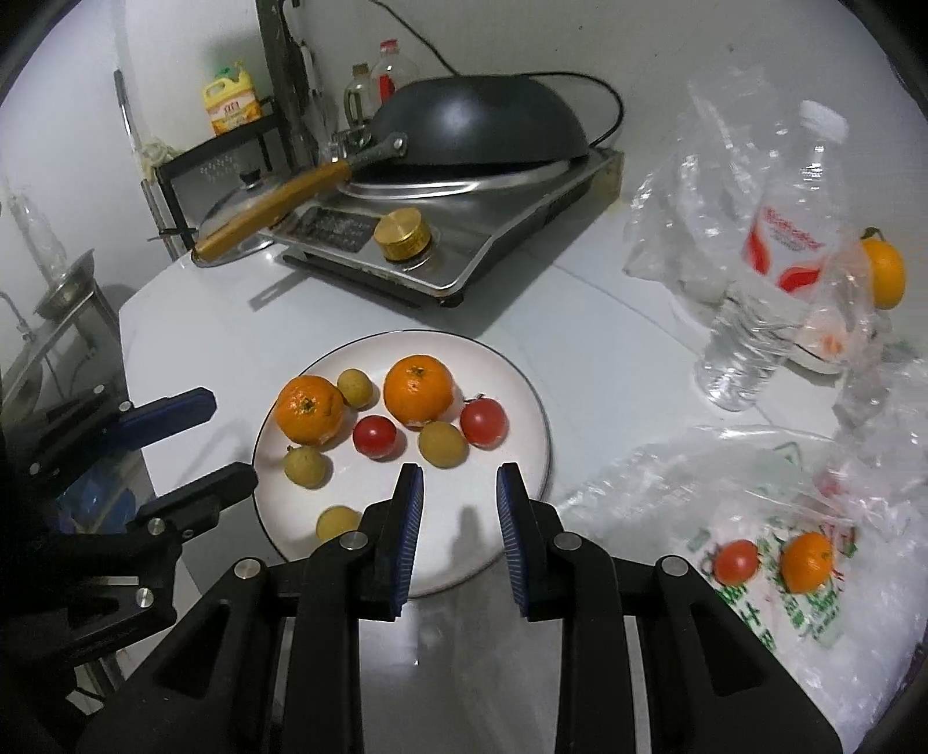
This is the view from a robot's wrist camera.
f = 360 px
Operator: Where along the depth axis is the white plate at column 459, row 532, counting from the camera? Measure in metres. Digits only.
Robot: 0.179
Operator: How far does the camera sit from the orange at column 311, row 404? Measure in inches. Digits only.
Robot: 7.8
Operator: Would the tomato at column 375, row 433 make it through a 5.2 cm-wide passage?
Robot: Yes.
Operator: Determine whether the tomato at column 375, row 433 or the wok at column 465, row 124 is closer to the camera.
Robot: tomato
